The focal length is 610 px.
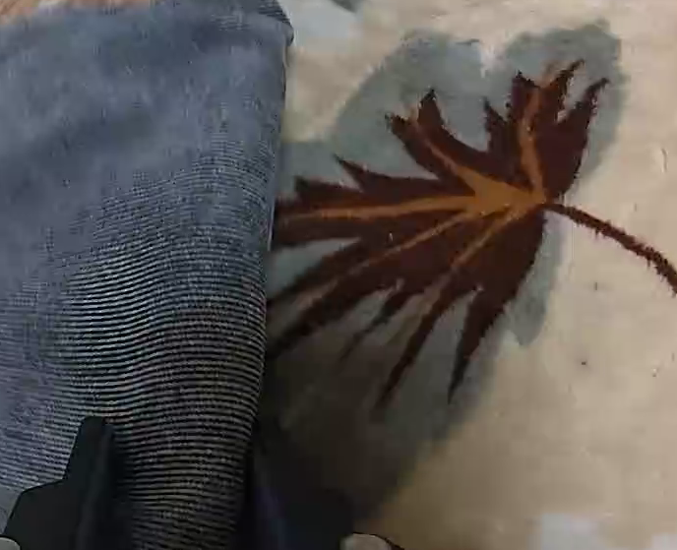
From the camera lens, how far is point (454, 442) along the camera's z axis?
0.388 feet

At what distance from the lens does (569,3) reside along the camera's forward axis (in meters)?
0.173

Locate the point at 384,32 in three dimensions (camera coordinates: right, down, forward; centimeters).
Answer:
(1.8, -7.6, 18.4)

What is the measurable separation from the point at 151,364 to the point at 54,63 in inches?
4.46

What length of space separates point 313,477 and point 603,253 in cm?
8.3

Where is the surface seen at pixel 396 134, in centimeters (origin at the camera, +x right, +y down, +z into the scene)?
(1.7, -3.8, 16.2)

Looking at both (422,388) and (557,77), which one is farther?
(557,77)

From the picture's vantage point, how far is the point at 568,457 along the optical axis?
112 mm

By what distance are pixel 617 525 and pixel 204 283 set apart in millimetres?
99

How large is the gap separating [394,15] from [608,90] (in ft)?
0.244

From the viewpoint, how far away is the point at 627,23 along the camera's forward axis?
16.4 cm

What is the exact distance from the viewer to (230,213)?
133 millimetres

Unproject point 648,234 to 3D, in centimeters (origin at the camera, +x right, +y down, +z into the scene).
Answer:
(7.5, -0.9, 13.0)

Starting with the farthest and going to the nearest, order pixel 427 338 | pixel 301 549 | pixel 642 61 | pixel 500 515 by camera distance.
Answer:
1. pixel 642 61
2. pixel 427 338
3. pixel 500 515
4. pixel 301 549

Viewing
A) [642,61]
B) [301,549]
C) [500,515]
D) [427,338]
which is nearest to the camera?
[301,549]

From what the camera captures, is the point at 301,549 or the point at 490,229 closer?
the point at 301,549

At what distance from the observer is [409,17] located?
7.28 inches

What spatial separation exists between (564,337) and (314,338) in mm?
56

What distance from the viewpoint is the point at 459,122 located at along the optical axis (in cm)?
15.9

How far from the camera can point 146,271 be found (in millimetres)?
127

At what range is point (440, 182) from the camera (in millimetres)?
151

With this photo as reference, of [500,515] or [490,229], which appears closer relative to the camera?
[500,515]

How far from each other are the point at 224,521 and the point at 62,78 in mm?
138
